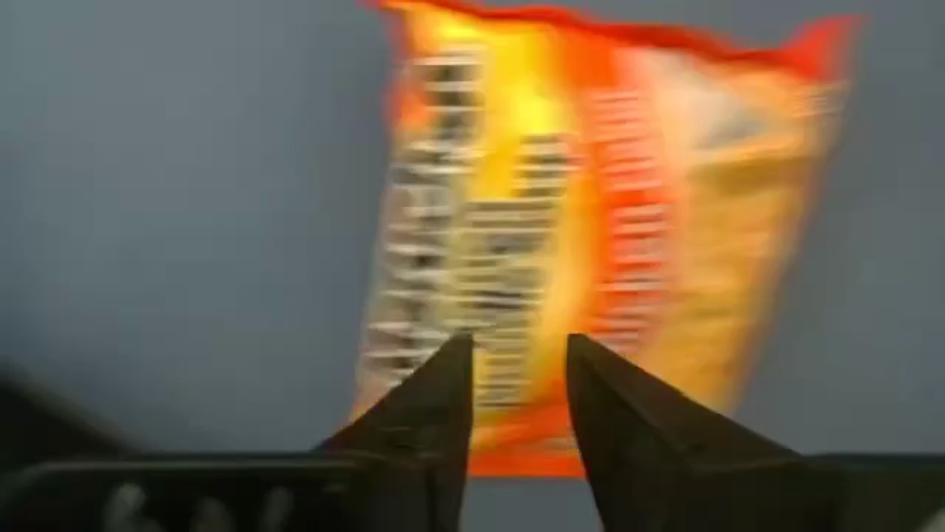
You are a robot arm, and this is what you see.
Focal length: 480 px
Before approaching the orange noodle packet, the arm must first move 9 millimeters to the right and 39 millimeters up.
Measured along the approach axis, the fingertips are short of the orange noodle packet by 12 millimeters.
